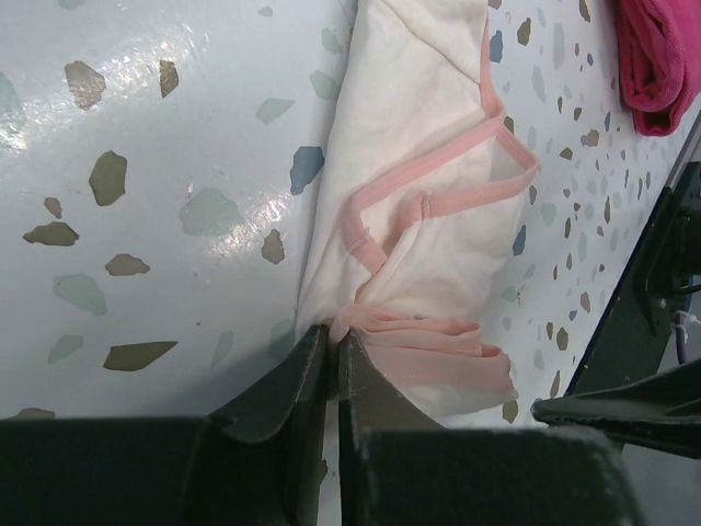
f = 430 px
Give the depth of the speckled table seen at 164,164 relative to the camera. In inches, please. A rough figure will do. 5 in
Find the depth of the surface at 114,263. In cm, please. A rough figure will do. 11 cm
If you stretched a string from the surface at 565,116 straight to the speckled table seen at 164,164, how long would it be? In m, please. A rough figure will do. 0.25 m
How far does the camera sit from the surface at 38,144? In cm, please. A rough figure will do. 10 cm
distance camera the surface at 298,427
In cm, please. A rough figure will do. 7 cm
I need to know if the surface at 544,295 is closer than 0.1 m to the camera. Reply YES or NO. NO
